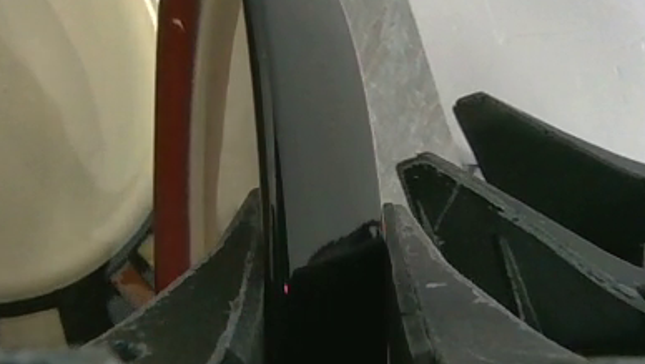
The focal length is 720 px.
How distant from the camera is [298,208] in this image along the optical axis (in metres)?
0.111

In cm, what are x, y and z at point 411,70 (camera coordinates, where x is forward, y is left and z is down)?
(54.1, -6.8, -8.5)

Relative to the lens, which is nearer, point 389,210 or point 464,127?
point 389,210

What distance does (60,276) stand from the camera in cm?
28.6

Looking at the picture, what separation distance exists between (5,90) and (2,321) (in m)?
0.082

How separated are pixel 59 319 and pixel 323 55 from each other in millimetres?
198

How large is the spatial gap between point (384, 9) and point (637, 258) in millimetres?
284

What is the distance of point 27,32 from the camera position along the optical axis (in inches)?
10.59

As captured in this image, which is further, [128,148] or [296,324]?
[128,148]

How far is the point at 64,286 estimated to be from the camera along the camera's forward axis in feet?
0.933

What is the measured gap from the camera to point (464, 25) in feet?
1.889

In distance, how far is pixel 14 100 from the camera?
26.7 cm

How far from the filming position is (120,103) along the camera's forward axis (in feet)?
1.005

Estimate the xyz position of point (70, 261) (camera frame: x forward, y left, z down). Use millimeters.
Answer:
(291, 99, 31)

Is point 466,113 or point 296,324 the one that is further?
point 466,113

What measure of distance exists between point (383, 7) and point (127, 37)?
0.242m

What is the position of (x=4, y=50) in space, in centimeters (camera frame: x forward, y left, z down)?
(26.2, 11.5, -4.8)

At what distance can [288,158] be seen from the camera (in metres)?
0.109

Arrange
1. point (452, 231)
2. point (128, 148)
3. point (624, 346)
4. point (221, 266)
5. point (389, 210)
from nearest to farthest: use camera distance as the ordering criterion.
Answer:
point (221, 266), point (389, 210), point (624, 346), point (452, 231), point (128, 148)

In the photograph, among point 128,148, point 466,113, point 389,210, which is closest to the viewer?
point 389,210

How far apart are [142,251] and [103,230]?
0.059ft

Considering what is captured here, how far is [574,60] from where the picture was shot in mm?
552

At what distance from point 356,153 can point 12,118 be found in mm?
188
